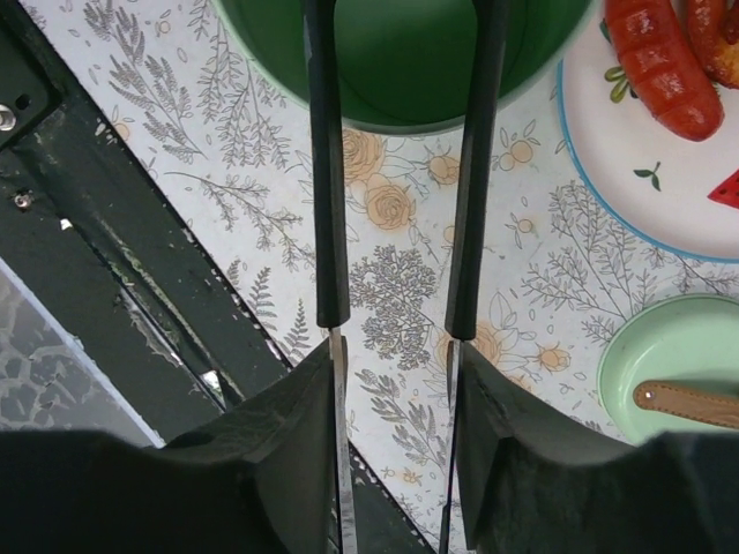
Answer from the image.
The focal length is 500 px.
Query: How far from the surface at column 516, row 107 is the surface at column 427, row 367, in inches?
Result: roughly 7in
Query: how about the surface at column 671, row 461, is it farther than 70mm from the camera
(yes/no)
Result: no
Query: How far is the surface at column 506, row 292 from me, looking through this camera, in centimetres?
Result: roughly 31cm
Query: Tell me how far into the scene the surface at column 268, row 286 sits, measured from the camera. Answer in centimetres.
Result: roughly 33cm
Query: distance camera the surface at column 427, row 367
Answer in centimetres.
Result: roughly 33cm
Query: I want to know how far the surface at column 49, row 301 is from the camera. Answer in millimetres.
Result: roughly 349mm
